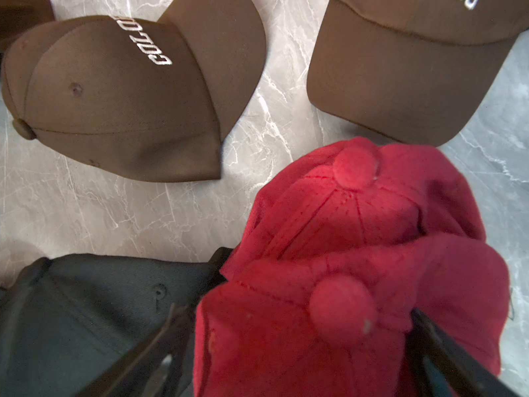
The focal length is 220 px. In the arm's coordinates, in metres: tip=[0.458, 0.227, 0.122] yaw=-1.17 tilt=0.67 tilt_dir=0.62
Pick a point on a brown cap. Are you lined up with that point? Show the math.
Brown cap: at (129, 93)
Where the gripper would land if lowered vertically: (317, 279)
Gap right in the picture ≈ -0.138 m
Gap up in the picture ≈ 0.135 m
Picture right, in the arm's axes = (cos(yaw), sin(yaw)) = (cos(-1.17), sin(-1.17)) = (0.390, -0.921)
Picture up, in the arm's axes = (-sin(yaw), cos(yaw)) = (0.921, 0.390)
Move = gap right · picture right + gap up · picture up = -0.138 · (0.390, -0.921) + 0.135 · (0.921, 0.390) = (0.071, 0.180) m
Target = tip + move = (0.458, 0.227) + (0.071, 0.180) = (0.529, 0.407) m
Distance to move = √(0.071² + 0.180²) = 0.193 m
Lined up (within 0.02 m)? 0.193 ≥ 0.02, so no
